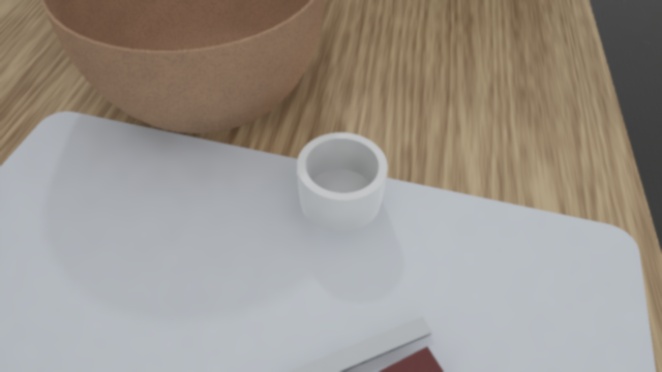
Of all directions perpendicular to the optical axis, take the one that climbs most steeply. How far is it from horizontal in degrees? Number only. 40
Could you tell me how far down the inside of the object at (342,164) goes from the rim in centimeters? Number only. 2.8
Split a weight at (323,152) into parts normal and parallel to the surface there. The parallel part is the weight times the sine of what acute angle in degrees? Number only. 89
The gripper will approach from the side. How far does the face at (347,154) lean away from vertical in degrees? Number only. 1
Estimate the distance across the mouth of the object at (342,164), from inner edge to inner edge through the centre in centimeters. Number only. 4.4
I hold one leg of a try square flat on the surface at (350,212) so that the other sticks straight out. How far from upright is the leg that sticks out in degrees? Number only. 89
